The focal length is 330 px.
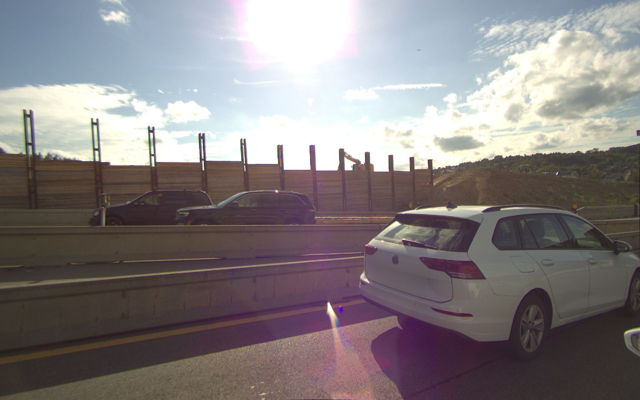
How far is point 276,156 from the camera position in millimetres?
26591

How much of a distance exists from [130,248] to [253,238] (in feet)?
9.10

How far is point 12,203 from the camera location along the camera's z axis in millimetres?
17857

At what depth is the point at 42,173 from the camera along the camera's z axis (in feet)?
60.8

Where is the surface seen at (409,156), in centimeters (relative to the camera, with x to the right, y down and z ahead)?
(937, -479, 3525)

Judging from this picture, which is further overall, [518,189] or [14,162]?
[518,189]

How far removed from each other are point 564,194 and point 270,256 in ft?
153

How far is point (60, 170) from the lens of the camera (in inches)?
746

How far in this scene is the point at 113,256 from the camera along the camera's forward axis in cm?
727

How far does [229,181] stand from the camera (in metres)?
24.3

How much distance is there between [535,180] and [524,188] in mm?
6055

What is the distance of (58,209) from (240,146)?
12.3 m

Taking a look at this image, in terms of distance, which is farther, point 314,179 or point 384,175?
point 384,175

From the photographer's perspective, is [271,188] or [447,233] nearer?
[447,233]

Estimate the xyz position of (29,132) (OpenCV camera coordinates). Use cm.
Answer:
(-1627, -371, 1823)

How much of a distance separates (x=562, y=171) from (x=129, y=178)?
71.1 metres

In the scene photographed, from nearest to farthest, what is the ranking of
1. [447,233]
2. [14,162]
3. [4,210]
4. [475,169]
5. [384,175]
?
[447,233], [4,210], [14,162], [384,175], [475,169]

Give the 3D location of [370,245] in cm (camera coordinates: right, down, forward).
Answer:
(47, 41, 321)

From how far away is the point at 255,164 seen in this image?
25.5 metres

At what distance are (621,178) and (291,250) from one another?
87.5m

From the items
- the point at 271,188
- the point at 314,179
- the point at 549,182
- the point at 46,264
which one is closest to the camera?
the point at 46,264

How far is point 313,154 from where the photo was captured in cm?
2841

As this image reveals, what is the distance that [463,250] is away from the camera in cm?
294
